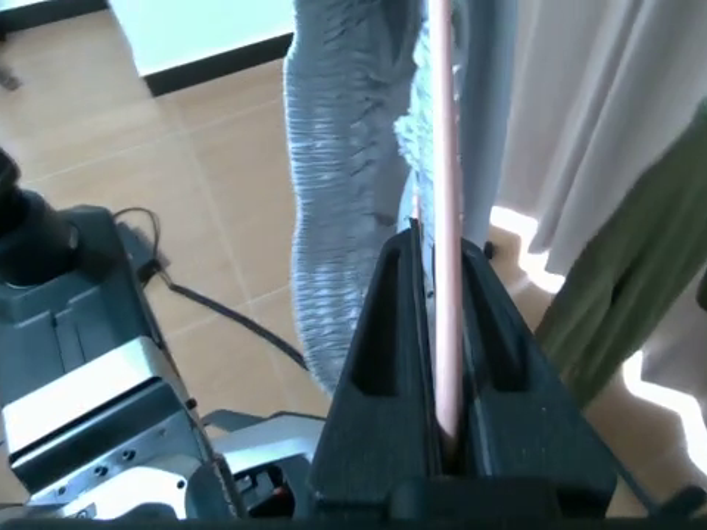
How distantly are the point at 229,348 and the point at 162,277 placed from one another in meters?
0.331

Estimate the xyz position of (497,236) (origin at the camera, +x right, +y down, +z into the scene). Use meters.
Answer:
(0.360, -0.072, 1.179)

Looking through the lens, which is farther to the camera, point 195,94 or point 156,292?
point 195,94

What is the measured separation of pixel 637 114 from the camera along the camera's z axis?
27.41 inches

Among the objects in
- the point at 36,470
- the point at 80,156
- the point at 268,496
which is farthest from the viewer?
the point at 80,156

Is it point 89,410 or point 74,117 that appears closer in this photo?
point 89,410

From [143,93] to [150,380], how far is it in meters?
1.842

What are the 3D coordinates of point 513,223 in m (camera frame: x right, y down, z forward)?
(0.389, -0.102, 1.142)

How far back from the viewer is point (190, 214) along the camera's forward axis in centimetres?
157.9

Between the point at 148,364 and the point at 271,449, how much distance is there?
16.26 inches

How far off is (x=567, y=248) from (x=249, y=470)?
787mm

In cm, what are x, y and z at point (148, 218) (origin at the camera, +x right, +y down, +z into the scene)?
(-65.6, -14.9, 159.8)

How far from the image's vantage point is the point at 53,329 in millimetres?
506

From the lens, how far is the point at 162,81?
77.39 inches

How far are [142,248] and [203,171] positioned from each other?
37.1 cm

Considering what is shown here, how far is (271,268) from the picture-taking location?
1411mm

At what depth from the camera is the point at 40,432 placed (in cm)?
44.6

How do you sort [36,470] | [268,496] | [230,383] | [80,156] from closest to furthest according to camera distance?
1. [36,470]
2. [268,496]
3. [230,383]
4. [80,156]

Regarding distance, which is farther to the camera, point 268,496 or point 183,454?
point 268,496

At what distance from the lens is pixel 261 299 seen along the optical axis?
4.452 feet

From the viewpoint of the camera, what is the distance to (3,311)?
518 mm

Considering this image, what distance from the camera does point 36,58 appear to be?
2243 millimetres

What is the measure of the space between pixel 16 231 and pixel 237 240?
1.003m
